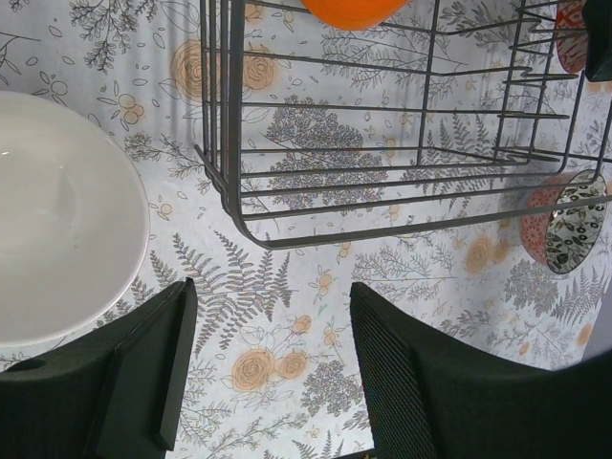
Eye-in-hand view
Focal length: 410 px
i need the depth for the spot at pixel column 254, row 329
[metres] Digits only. 0.336
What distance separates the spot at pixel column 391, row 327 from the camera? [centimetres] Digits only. 9.9
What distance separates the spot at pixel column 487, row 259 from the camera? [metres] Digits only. 0.493
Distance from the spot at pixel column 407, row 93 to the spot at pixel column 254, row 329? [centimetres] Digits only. 24.0
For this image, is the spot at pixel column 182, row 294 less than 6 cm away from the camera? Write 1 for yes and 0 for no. 0
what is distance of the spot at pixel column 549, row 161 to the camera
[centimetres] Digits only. 47.7
